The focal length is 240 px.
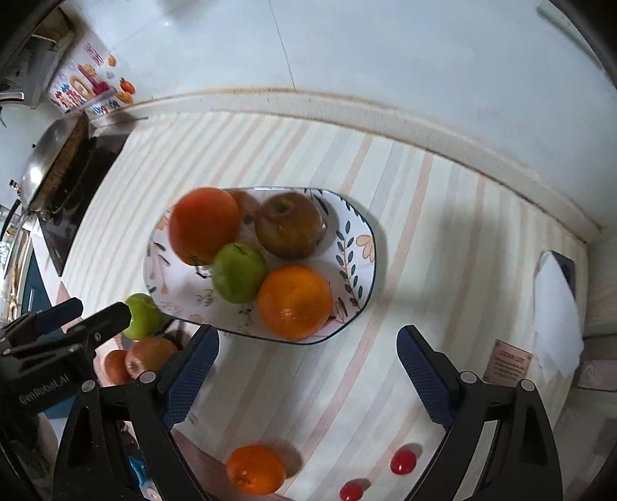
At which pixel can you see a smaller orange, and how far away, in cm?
[295,300], 18.1 cm

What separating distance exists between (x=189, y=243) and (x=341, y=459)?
269 mm

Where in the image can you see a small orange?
(255, 475)

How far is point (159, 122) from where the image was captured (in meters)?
0.391

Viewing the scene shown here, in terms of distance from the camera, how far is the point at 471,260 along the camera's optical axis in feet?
0.722

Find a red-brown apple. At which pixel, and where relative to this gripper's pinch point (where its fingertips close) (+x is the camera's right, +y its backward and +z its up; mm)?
[149,357], offset (-165, -64, -63)

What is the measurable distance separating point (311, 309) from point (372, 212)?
0.135 meters

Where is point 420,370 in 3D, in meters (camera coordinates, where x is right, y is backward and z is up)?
(0.047, -0.084, -0.045)

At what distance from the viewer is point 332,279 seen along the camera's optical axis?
0.760 feet

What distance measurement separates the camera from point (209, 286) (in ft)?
0.832

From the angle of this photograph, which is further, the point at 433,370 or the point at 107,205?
the point at 107,205

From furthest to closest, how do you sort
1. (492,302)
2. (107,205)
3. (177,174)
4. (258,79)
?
(107,205) → (177,174) → (258,79) → (492,302)

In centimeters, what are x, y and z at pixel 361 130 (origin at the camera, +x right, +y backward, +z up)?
(7.7, -29.1, 18.3)

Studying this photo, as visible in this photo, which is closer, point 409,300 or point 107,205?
point 409,300

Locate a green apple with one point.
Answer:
(239, 273)

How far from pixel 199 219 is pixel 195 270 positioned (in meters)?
0.087

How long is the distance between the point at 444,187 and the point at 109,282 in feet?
1.695

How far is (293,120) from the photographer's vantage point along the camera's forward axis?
0.313 m

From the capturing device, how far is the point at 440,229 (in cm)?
23.5

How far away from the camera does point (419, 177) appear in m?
0.256

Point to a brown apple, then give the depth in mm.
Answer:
(289, 226), 196 mm

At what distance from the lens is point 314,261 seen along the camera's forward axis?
241mm

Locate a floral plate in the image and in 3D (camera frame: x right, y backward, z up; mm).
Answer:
(359, 247), at (50, -225, 14)
